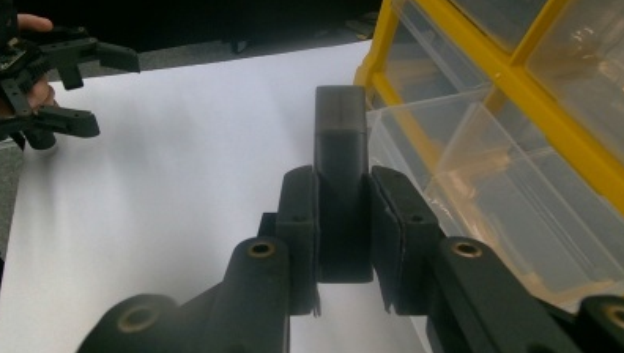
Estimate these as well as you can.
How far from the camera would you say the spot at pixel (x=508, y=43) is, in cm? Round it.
19 centimeters.

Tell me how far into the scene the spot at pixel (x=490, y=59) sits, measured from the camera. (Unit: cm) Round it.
20 centimeters.

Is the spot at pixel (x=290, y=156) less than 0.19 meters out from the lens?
No.

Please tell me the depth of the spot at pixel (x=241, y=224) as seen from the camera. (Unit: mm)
356 millimeters.

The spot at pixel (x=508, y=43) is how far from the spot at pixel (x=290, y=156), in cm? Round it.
26 centimeters.

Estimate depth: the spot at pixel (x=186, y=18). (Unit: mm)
1347 millimeters.

